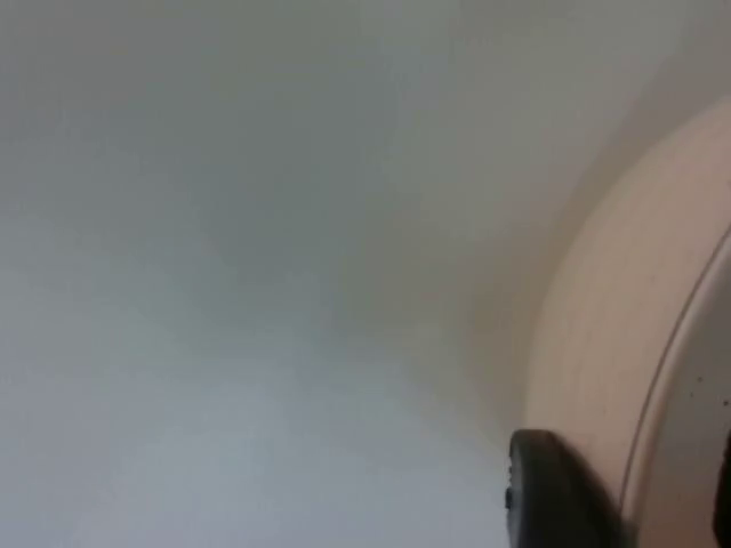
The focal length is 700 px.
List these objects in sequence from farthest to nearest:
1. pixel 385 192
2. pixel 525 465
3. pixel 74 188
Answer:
pixel 385 192 > pixel 74 188 > pixel 525 465

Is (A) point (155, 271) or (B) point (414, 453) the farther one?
(B) point (414, 453)

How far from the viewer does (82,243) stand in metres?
0.133

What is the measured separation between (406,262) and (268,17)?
0.057 m

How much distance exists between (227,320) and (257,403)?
0.020 metres

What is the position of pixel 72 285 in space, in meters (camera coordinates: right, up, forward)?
(-0.056, 0.000, 0.134)

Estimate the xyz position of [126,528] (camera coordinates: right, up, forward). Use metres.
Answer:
(-0.051, -0.051, 0.149)

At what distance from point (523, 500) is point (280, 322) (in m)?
0.072

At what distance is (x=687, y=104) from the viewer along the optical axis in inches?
6.72

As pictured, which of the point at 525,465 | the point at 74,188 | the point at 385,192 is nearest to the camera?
the point at 525,465

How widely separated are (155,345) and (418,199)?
63 millimetres

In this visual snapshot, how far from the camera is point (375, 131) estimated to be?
146 mm

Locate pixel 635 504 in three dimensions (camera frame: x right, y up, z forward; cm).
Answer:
(3.4, -2.8, 8.9)

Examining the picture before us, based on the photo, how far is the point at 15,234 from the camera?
128 mm

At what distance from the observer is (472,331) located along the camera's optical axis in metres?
0.166

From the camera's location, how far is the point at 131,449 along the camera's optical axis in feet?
0.476

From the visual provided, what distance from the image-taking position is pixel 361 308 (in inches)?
6.10

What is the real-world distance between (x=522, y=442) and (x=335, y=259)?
0.059 m

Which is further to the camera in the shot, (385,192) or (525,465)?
(385,192)

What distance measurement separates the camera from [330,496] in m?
0.163

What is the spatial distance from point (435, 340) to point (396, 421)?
21mm

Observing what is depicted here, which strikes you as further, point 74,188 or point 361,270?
point 361,270

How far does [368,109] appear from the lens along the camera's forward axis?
0.145 meters
